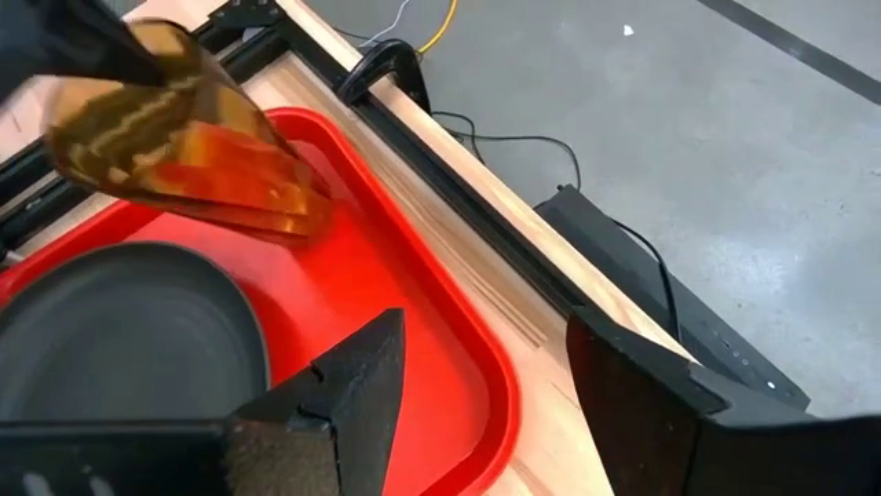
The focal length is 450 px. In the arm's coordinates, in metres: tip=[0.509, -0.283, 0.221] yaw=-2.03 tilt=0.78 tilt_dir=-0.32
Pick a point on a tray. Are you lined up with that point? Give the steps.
Tray: pixel (322, 284)
Going straight down, the gripper lands at: (506, 400)
Gap right in the image ~ -0.140 m
Gap up in the image ~ 0.089 m
Image right, in the arm's axes = (cos(yaw), sin(yaw)) = (cos(-2.03), sin(-2.03)) = (-0.443, -0.896)
Image up, in the arm's axes = (-sin(yaw), cos(yaw)) = (0.896, -0.443)
Move = gap right * image right + gap up * image up = -0.140 * (-0.443, -0.896) + 0.089 * (0.896, -0.443) = (0.142, 0.086) m
Target = tip + move = (0.509, -0.283) + (0.142, 0.086) = (0.651, -0.197) m
Distance to move = sqrt(0.142**2 + 0.086**2) = 0.166 m
Lined up (within 0.02 m)? 0.166 >= 0.02, so no
